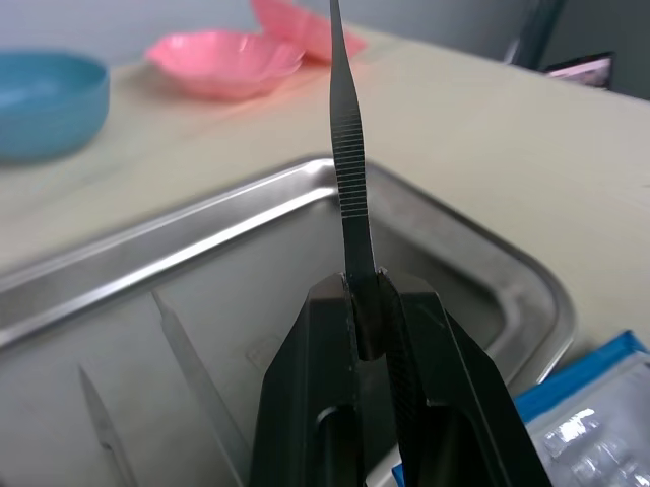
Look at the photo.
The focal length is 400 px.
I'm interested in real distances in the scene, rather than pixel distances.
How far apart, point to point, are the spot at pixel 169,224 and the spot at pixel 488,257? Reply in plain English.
Taking depth into account, the spot at pixel 169,224 and the spot at pixel 488,257 are 19.2 centimetres apart.

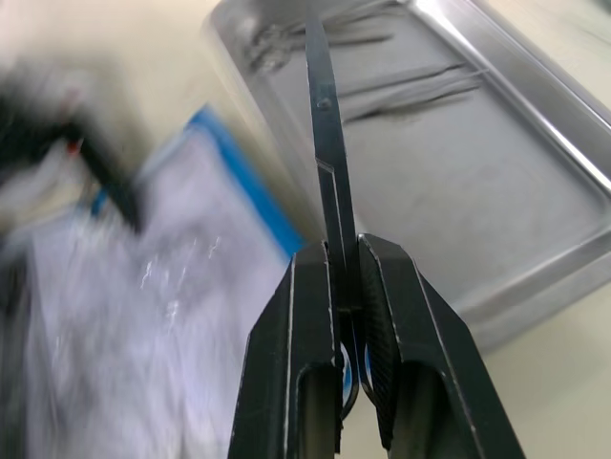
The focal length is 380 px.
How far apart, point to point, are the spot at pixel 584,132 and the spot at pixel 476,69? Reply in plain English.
Taking depth into account, the spot at pixel 584,132 and the spot at pixel 476,69 are 8.8 centimetres apart.

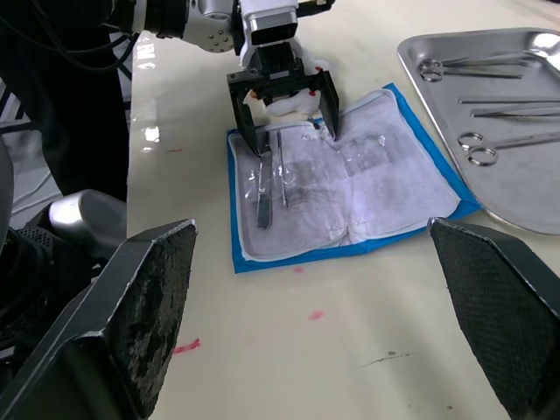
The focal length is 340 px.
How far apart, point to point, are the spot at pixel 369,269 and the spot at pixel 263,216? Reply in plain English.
Taking depth into account, the spot at pixel 369,269 and the spot at pixel 263,216 are 8.6 centimetres apart.

